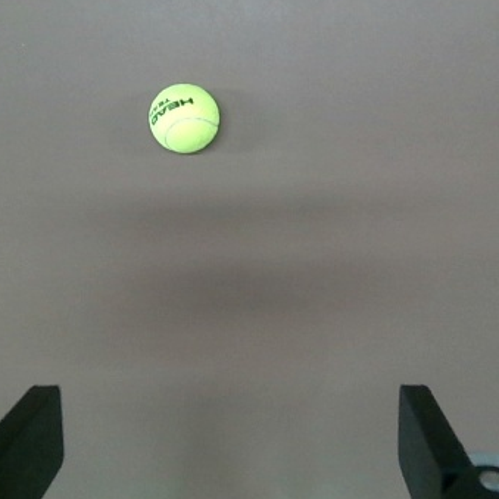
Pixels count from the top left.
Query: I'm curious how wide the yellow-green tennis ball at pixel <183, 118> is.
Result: approx. 6.6 centimeters
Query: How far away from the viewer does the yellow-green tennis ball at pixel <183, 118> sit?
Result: approx. 52.3 centimeters
